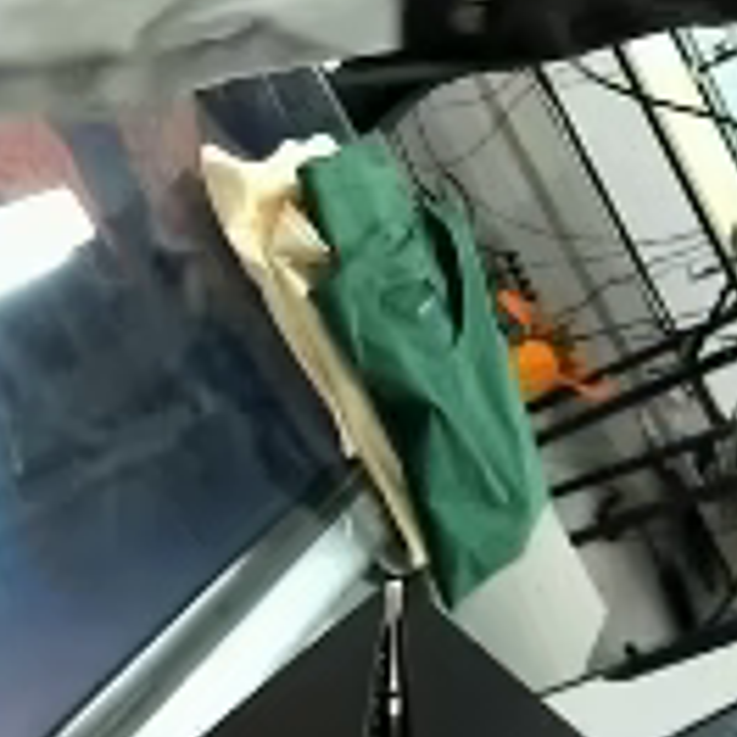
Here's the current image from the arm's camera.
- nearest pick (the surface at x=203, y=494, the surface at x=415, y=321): The surface at x=203, y=494.
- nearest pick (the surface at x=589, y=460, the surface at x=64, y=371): The surface at x=64, y=371.
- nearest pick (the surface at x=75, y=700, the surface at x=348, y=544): The surface at x=75, y=700.
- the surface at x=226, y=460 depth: 85.4 cm.
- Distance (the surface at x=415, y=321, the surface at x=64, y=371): 31.5 cm.
